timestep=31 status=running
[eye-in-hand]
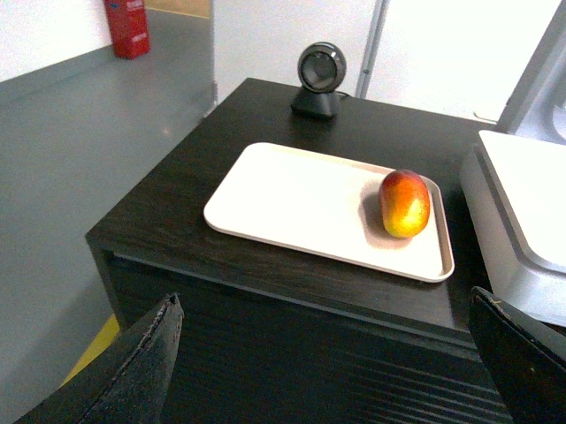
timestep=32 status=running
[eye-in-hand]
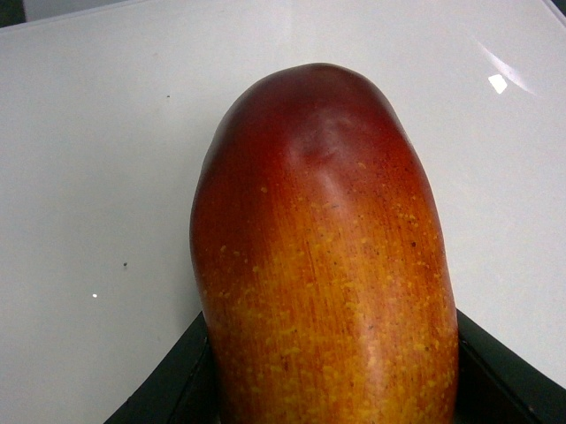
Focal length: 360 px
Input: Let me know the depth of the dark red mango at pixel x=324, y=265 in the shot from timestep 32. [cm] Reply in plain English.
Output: Measured from the camera, the dark red mango at pixel x=324, y=265 in the shot from timestep 32 is 6.4 cm away.
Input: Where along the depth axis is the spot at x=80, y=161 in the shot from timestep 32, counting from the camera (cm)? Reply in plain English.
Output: The distance from the camera to the spot at x=80, y=161 in the shot from timestep 32 comes out to 13.5 cm.
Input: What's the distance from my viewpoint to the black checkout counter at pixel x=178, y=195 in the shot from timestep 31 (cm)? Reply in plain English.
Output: The black checkout counter at pixel x=178, y=195 in the shot from timestep 31 is at a depth of 47.4 cm.
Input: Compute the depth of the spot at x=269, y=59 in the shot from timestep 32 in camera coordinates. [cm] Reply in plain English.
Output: The estimated depth of the spot at x=269, y=59 in the shot from timestep 32 from the camera is 15.3 cm.
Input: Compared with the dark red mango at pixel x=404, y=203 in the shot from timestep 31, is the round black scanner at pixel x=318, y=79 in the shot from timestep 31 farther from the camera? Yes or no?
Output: yes
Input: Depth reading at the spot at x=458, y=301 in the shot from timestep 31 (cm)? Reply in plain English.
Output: The spot at x=458, y=301 in the shot from timestep 31 lies at roughly 38.3 cm from the camera.
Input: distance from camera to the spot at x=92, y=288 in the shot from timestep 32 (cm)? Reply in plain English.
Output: The depth of the spot at x=92, y=288 in the shot from timestep 32 is 11.9 cm.
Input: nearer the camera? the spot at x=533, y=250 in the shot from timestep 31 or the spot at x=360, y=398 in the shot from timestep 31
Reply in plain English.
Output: Weighing the spot at x=533, y=250 in the shot from timestep 31 against the spot at x=360, y=398 in the shot from timestep 31 for camera distance, the nearer is the spot at x=533, y=250 in the shot from timestep 31.
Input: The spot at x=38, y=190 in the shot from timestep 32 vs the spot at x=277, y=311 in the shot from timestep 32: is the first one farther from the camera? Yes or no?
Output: yes
